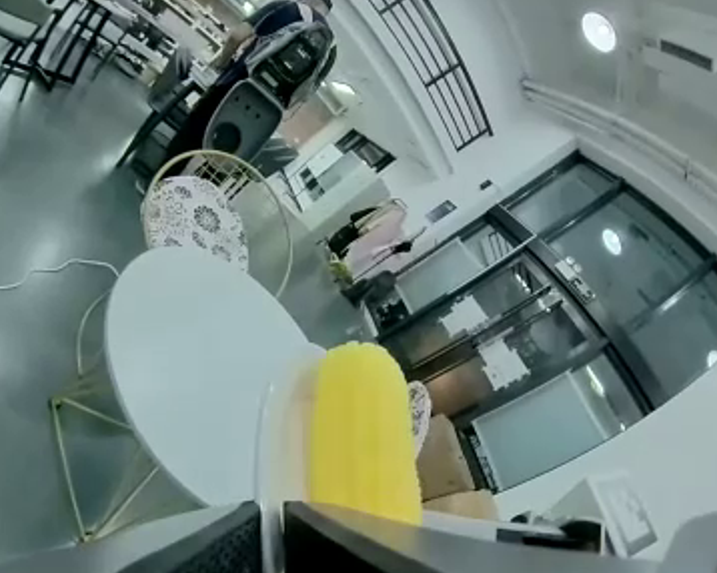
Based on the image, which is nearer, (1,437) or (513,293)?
(1,437)

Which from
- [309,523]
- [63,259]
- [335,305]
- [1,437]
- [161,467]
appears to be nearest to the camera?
[309,523]

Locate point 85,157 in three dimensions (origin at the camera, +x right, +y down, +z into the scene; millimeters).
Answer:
(-1488, -866, 1300)

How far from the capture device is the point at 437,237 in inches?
197.99

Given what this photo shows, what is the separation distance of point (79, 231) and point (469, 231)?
16.522 ft

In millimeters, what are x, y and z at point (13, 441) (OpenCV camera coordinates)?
(-816, 339, 356)

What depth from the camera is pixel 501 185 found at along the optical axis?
4.842m

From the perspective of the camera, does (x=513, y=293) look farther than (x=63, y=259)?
Yes

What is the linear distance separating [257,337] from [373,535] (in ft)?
1.621

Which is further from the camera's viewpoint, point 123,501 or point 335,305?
point 335,305

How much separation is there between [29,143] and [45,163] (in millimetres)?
178

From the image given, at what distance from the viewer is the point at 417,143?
523.1 centimetres

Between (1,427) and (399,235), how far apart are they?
477.0 centimetres

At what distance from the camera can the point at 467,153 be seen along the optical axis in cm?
553.4

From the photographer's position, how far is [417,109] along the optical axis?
4.883 meters

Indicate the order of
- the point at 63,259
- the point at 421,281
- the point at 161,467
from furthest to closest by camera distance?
the point at 421,281 > the point at 63,259 > the point at 161,467

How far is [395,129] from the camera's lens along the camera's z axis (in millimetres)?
5412

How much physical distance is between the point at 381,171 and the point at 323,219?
190.6cm

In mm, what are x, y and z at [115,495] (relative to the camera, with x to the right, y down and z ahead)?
(-639, 558, 513)

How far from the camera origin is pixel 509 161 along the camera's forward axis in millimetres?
5026

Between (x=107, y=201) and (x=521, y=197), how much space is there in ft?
17.836

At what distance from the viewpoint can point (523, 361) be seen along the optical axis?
3583 millimetres

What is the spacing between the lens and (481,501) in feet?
7.169
